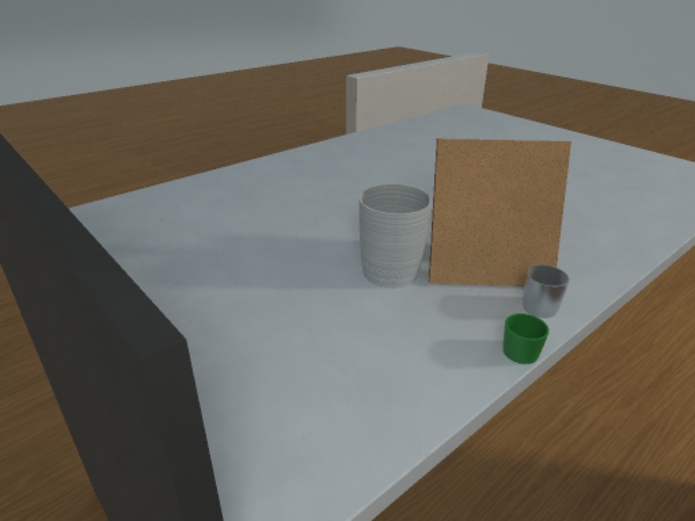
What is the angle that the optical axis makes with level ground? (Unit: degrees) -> ~32 deg
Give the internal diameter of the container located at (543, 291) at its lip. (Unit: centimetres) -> ~5 cm
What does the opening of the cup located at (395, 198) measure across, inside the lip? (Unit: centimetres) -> ~9 cm
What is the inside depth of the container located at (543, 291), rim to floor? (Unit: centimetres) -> ~5 cm
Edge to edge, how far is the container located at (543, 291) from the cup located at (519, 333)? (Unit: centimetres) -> ~5 cm
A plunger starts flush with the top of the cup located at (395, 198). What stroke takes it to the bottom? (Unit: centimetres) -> ~11 cm
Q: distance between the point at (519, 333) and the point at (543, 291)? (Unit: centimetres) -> ~6 cm
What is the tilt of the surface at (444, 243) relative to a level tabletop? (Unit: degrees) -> ~72 deg
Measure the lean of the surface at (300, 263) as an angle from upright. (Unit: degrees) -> ~90 deg
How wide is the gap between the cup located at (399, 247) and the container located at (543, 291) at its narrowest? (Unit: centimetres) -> ~13 cm
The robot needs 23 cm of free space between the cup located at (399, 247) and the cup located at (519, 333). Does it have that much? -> no
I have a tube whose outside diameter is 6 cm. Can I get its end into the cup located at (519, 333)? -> no
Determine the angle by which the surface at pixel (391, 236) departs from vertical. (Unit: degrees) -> ~2 deg
